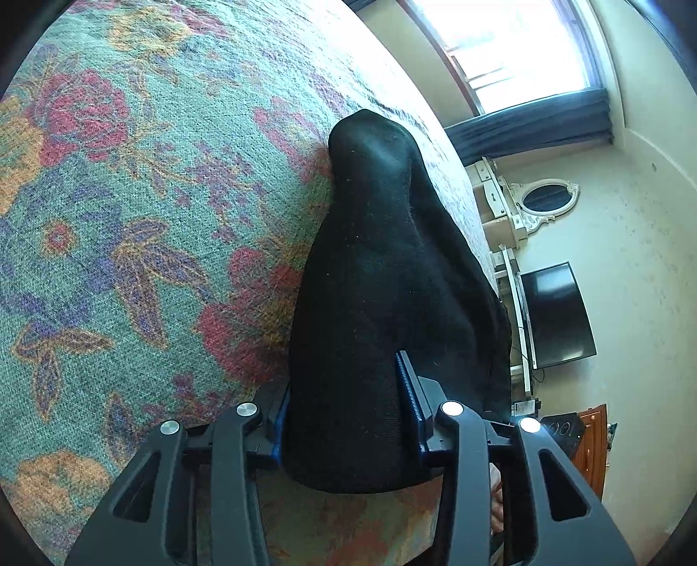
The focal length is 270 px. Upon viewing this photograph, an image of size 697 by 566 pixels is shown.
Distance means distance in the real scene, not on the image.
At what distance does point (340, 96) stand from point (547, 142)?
3495 millimetres

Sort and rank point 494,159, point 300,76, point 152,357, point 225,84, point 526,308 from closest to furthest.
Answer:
1. point 152,357
2. point 225,84
3. point 300,76
4. point 526,308
5. point 494,159

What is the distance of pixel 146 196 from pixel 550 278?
2485 mm

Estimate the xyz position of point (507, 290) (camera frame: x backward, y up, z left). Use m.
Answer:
(-2.051, 0.012, -1.374)

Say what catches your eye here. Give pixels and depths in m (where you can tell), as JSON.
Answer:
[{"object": "black pants", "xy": [375, 279]}, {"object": "TV", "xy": [553, 314], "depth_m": 1.643}, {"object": "oval mirror", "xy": [545, 200]}, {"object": "floral bedspread", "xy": [131, 218], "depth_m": 0.065}]

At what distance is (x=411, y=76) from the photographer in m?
2.09

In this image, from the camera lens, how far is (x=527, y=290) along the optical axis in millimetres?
1903

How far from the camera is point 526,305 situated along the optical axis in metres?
1.84

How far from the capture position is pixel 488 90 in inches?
83.34

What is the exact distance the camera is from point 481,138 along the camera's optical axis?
245.6 cm

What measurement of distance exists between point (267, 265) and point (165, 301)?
0.05 m

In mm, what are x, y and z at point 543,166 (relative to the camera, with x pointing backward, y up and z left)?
(-2471, 1595, -2461)

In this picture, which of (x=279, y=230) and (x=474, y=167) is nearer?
(x=279, y=230)

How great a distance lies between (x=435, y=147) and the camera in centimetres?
72.2

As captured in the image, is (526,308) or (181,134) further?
(526,308)

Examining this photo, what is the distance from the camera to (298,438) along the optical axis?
0.241 feet

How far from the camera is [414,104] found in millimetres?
706
